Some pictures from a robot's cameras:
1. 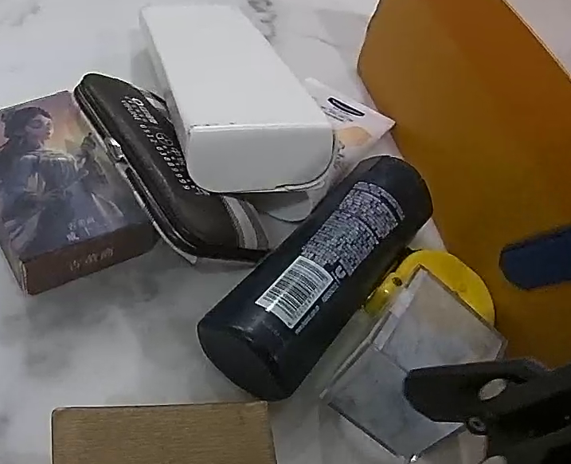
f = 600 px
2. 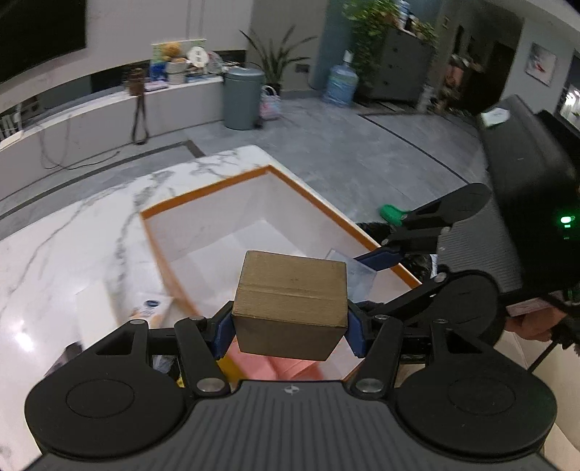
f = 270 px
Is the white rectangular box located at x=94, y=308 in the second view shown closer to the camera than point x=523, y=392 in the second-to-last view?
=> No.
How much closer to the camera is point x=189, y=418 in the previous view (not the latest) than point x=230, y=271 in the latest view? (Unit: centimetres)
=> 25.6
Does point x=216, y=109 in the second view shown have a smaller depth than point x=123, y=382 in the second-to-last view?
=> No.
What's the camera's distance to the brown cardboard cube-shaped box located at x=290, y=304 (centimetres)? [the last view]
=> 12.5
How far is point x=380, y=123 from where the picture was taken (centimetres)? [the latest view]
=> 223.1
